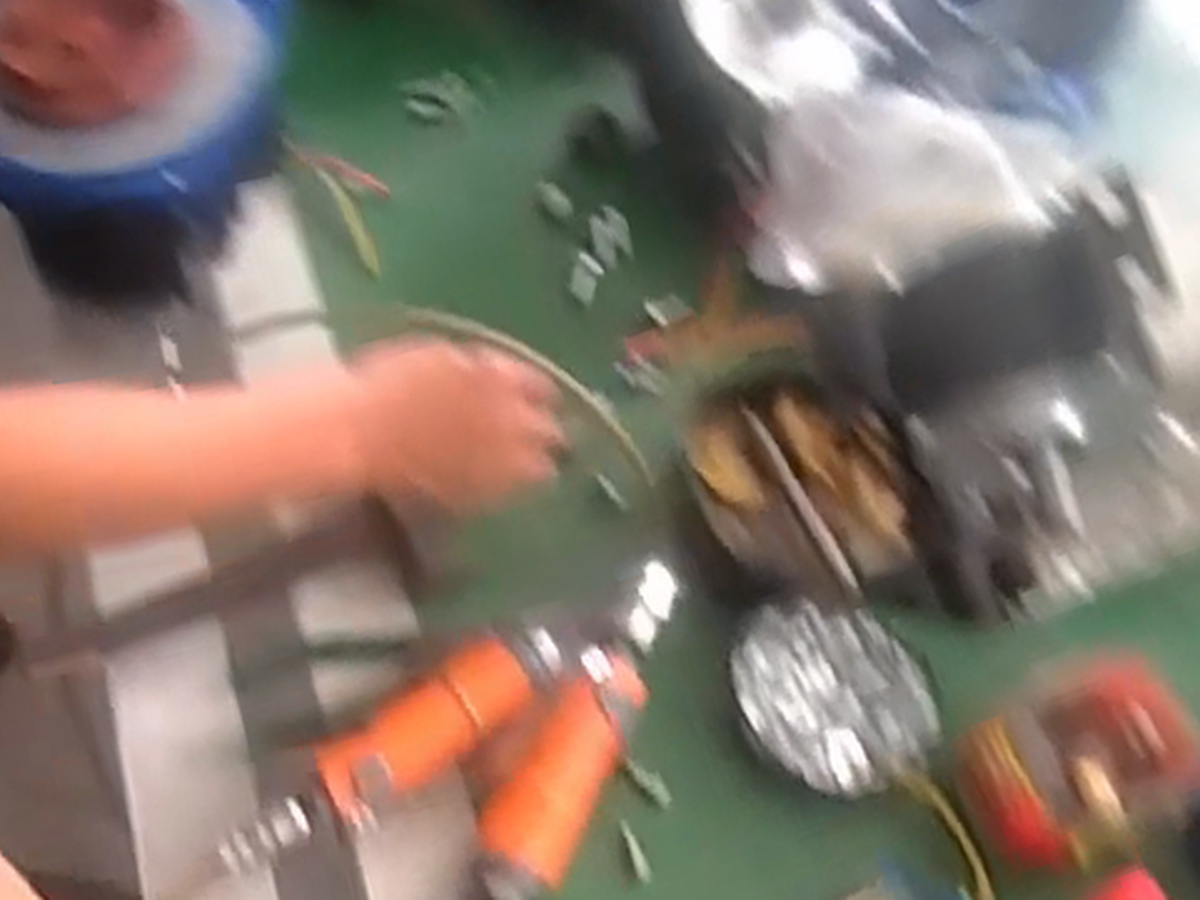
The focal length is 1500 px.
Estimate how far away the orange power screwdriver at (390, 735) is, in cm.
74.4
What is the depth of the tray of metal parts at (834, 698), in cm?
77.9
